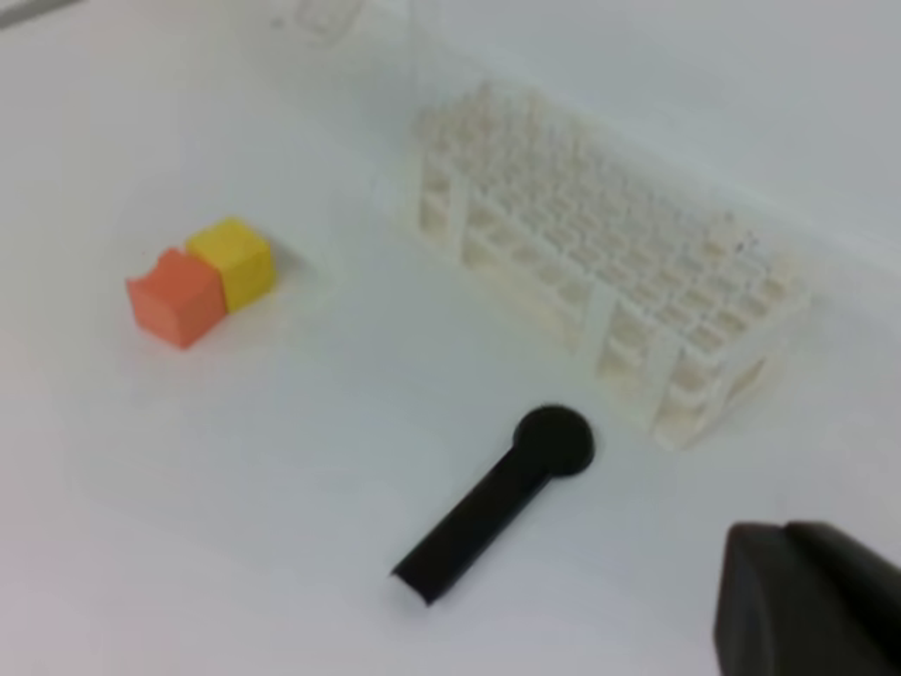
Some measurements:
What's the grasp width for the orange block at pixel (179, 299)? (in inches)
2.0 in
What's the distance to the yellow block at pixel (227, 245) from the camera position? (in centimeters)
48.6 cm
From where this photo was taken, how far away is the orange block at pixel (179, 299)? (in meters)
0.454 m
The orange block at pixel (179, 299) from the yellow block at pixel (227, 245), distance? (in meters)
0.049 m
